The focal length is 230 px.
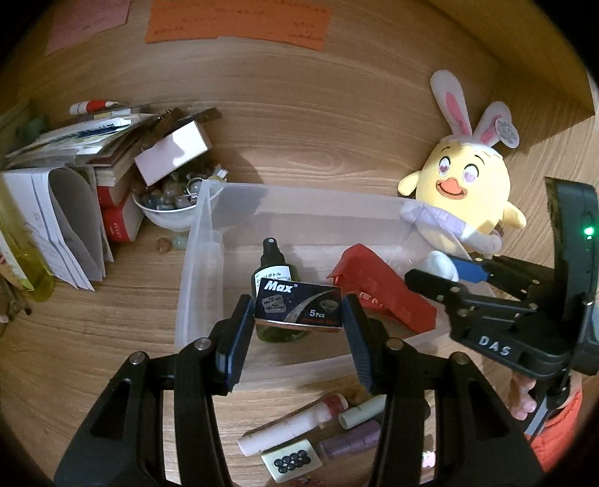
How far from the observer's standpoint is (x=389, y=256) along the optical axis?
0.284 meters

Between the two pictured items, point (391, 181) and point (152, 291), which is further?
point (391, 181)

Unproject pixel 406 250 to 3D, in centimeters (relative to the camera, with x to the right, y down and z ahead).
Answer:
(14.7, 1.1, 29.1)

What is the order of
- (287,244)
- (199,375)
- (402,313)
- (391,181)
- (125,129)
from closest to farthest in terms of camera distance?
1. (199,375)
2. (125,129)
3. (402,313)
4. (287,244)
5. (391,181)

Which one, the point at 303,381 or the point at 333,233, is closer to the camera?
the point at 303,381

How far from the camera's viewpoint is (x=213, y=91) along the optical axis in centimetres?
21.0

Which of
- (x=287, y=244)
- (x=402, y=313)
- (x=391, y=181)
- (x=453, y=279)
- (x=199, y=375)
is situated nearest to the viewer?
(x=199, y=375)

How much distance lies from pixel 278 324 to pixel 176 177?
0.183m

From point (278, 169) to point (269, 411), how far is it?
282mm

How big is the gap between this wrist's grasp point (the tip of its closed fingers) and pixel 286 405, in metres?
0.088

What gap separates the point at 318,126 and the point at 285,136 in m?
0.045

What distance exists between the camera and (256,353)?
16.6cm

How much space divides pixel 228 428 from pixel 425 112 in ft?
1.451

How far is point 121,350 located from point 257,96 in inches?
11.64

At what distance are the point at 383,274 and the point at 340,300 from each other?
116mm

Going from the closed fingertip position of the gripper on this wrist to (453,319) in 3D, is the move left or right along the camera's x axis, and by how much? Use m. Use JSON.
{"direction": "right", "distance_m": 0.091}

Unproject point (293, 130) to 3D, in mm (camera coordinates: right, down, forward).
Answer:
(-7, -143, 271)

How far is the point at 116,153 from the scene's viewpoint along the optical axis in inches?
5.65

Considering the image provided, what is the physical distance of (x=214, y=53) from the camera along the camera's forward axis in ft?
0.583

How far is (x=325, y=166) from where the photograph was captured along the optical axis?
1.043 ft

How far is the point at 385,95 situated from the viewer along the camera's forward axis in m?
0.253

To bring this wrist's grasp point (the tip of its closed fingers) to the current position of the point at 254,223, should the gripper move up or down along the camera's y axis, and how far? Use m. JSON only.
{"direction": "up", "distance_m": 0.053}

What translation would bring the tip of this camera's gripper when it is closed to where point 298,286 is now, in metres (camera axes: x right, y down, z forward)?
(0.000, -0.010, -0.001)

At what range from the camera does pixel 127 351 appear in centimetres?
13.5

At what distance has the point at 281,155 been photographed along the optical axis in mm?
292

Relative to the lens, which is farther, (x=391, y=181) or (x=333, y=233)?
(x=391, y=181)

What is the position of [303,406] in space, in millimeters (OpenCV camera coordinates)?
(3, 124, 141)
